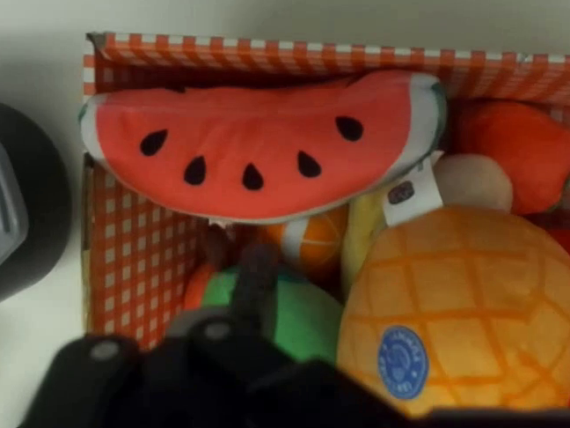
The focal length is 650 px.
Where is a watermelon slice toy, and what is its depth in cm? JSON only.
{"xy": [244, 155], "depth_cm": 24.3}
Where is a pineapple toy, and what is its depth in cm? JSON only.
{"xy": [466, 313], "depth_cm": 18.4}
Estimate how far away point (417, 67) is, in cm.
23.5
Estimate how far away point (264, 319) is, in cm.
13.2
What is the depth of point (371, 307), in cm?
20.4
